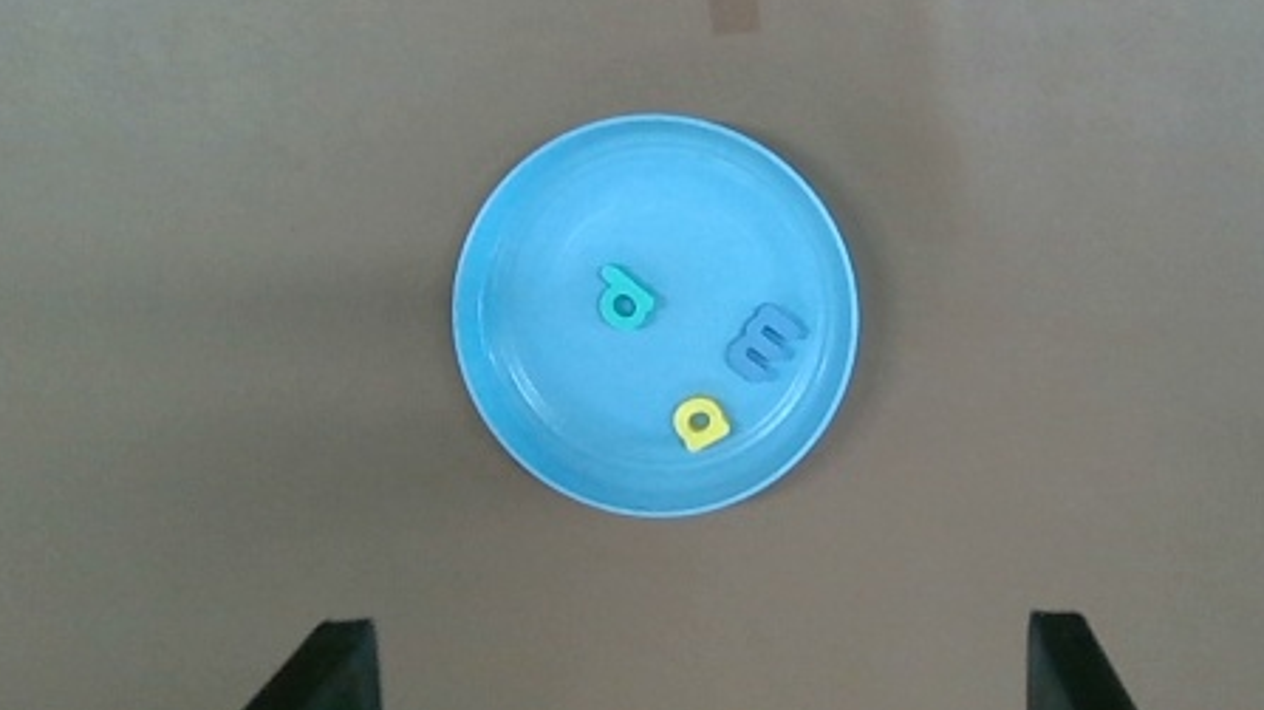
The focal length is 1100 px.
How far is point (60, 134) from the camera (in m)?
0.56
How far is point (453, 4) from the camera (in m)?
0.54
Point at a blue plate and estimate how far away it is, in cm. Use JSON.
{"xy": [547, 383], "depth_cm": 55.3}
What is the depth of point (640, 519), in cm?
56.7
